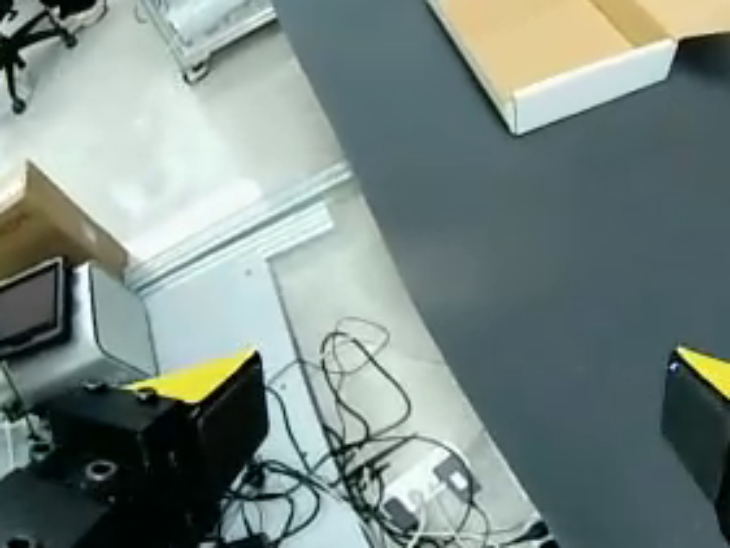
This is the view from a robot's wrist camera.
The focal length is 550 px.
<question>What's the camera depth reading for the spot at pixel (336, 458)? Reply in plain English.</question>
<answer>Close to 100.6 centimeters.</answer>
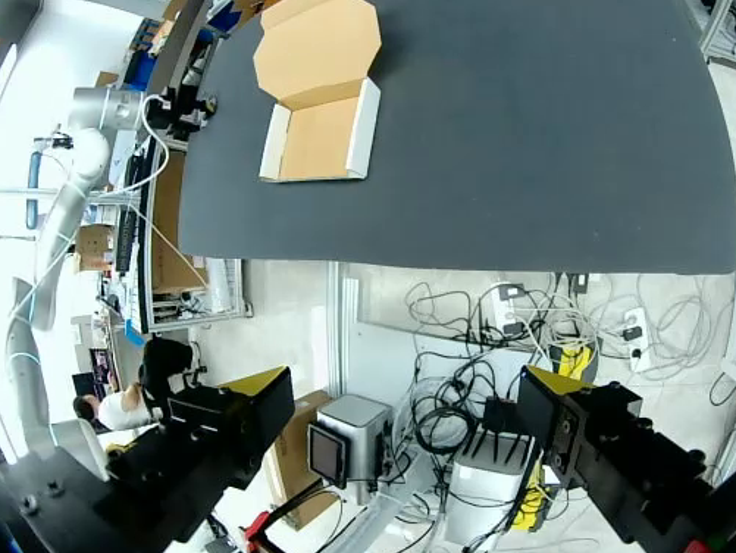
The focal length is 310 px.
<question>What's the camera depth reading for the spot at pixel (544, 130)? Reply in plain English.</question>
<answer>Close to 28.6 centimeters.</answer>
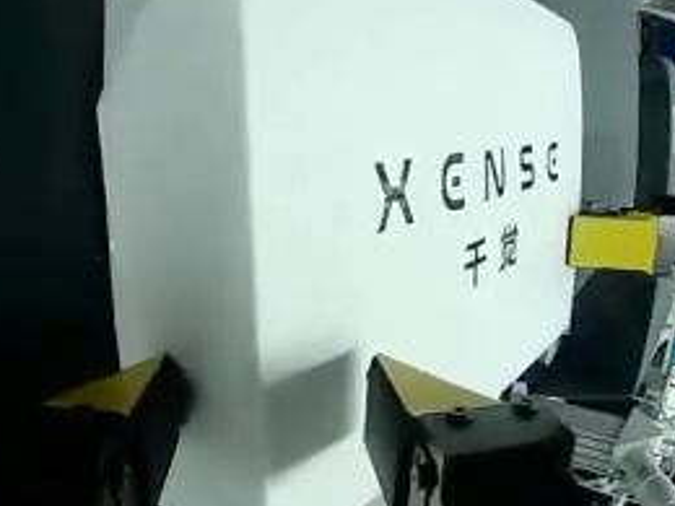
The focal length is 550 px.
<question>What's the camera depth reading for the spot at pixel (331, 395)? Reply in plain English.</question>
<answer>Close to 12.2 centimeters.</answer>
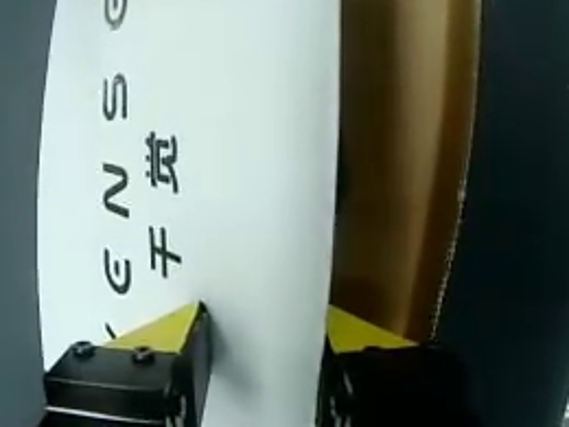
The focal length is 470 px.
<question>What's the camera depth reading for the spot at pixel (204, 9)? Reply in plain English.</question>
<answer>Close to 10.0 centimeters.</answer>
